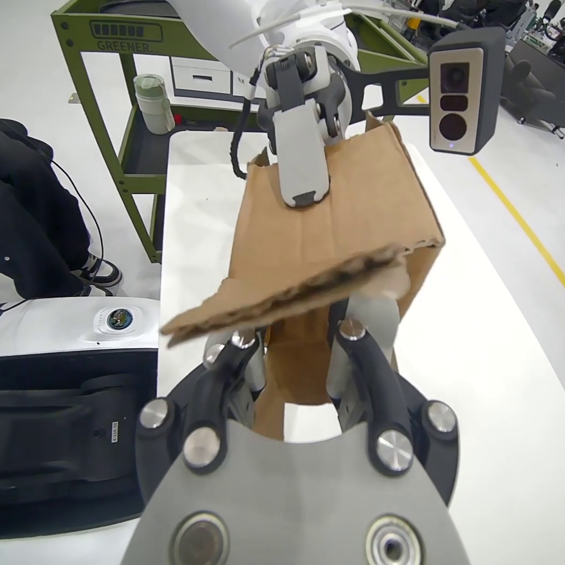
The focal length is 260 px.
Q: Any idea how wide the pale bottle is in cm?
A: I'd say 8.0 cm.
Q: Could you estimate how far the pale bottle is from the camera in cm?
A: Somewhere near 66.2 cm.
